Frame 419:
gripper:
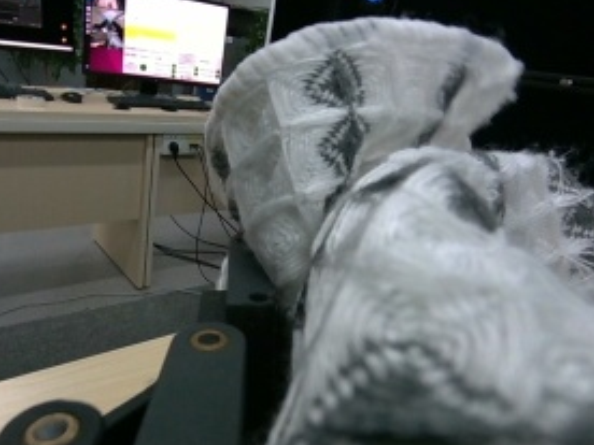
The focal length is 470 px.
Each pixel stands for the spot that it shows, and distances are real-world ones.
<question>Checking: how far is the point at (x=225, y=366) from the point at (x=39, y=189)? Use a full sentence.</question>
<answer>The 3D distance between the point at (x=225, y=366) and the point at (x=39, y=189) comes to 1.64 meters.</answer>
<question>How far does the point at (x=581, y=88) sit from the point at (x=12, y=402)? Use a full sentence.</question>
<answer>A string stretched from the point at (x=12, y=402) to the point at (x=581, y=88) would measure 1.27 meters.</answer>
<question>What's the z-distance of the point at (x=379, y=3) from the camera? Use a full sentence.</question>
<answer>Seen from the camera, the point at (x=379, y=3) lies at a depth of 1.42 meters.</answer>
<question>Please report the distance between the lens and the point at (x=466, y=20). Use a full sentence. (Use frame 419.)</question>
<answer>The point at (x=466, y=20) has a depth from the camera of 1.31 meters.</answer>
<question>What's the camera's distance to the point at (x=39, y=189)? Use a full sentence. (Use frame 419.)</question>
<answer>Along the camera's viewing axis, the point at (x=39, y=189) is 1.47 meters out.</answer>
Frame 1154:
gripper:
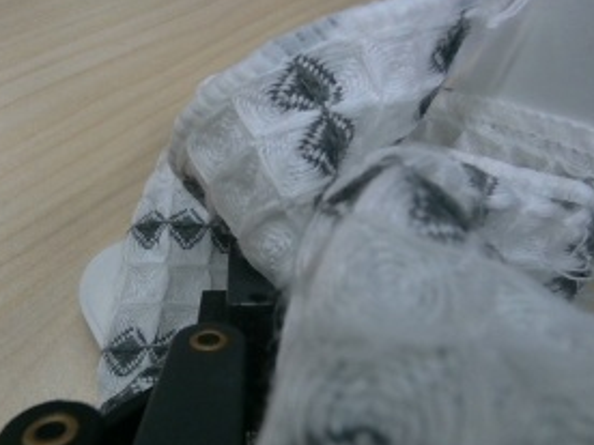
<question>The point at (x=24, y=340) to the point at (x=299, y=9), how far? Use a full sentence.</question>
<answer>The actual distance between the point at (x=24, y=340) and the point at (x=299, y=9) is close to 0.20 meters.</answer>
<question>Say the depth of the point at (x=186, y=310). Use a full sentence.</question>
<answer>The point at (x=186, y=310) is at a depth of 0.11 meters.</answer>
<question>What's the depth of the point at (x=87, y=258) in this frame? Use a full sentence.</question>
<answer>The z-distance from the camera to the point at (x=87, y=258) is 0.14 meters.</answer>
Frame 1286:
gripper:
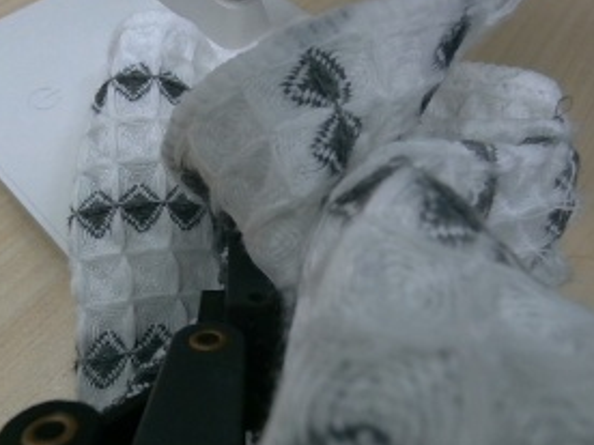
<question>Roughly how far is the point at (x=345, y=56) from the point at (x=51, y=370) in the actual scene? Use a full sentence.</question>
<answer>Measured point to point, the point at (x=345, y=56) and the point at (x=51, y=370) are 0.10 meters apart.</answer>
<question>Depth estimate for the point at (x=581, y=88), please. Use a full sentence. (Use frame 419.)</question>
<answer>The camera sees the point at (x=581, y=88) at a depth of 1.15 meters.</answer>
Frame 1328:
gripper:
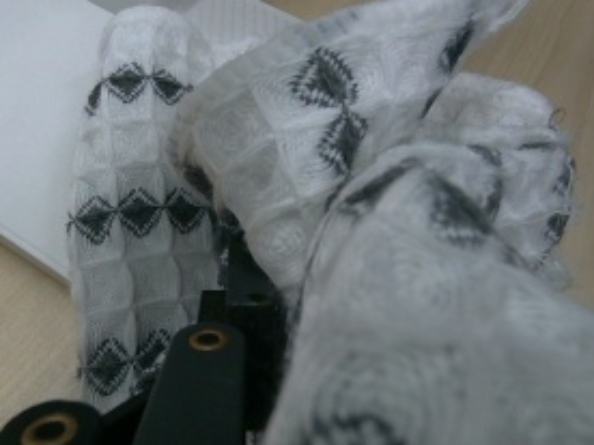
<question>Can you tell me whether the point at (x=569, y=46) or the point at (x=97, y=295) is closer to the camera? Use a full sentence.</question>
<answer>From the camera's viewpoint, the closer of the point at (x=569, y=46) and the point at (x=97, y=295) is the point at (x=97, y=295).</answer>
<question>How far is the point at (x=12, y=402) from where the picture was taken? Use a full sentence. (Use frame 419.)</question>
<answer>From the look of it, the point at (x=12, y=402) is 0.46 meters from the camera.</answer>
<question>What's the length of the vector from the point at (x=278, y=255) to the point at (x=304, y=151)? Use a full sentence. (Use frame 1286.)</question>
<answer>Taking depth into account, the point at (x=278, y=255) and the point at (x=304, y=151) are 0.02 meters apart.</answer>
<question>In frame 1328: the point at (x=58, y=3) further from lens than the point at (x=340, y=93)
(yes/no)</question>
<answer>Yes.</answer>
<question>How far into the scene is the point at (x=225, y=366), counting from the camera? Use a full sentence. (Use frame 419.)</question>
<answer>Measured from the camera, the point at (x=225, y=366) is 0.07 meters away.</answer>
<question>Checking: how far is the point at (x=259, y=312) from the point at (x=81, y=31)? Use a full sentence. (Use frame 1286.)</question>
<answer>The vector from the point at (x=259, y=312) to the point at (x=81, y=31) has a length of 0.13 meters.</answer>
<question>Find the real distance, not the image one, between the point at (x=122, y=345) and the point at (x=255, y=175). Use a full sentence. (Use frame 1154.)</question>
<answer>The point at (x=255, y=175) lies at a distance from the point at (x=122, y=345) of about 0.05 meters.</answer>
